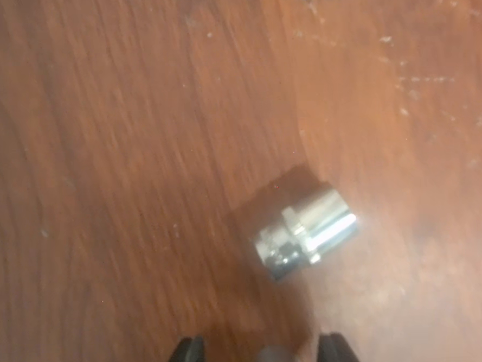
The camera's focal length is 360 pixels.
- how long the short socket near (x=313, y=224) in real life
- 2.6cm
